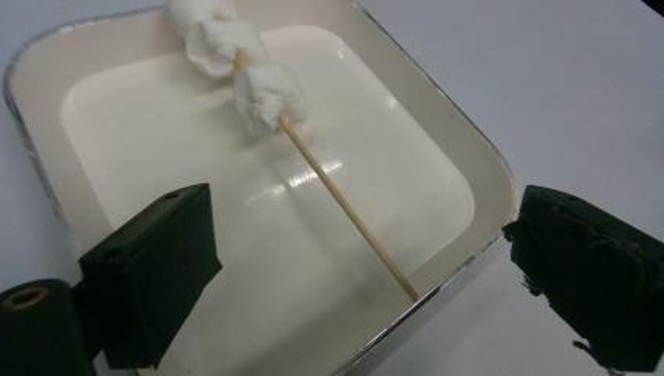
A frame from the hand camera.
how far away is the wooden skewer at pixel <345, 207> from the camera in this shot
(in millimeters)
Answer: Looks like 126 mm.
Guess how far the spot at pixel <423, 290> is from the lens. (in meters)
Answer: Depth: 0.11 m.
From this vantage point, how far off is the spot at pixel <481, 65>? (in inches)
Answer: The camera is 8 in from the spot at pixel <481, 65>.
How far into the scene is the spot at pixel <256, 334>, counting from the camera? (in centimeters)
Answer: Its depth is about 11 cm.
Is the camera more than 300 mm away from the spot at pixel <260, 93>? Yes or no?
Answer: no
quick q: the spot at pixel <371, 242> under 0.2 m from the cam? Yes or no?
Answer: yes
